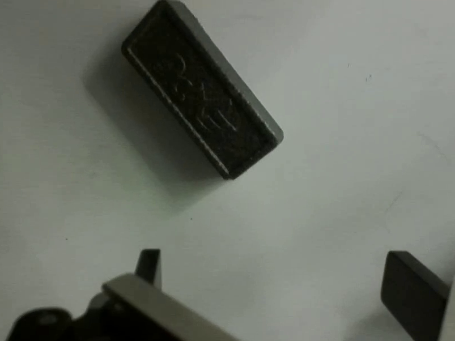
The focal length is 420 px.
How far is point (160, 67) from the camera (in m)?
0.290
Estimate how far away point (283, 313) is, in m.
0.360
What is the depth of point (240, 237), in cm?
34.9
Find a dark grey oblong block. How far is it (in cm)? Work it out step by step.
Location: (171, 51)
Edge pixels: (170, 111), (229, 64)
Size in the image = √((229 - 170)² + (111 - 64)²) = 75 px
Real size ≈ 5.3 cm
Distance = focal length × real size / size in the image = 420 × 5.3 / 75 = 29.7 cm
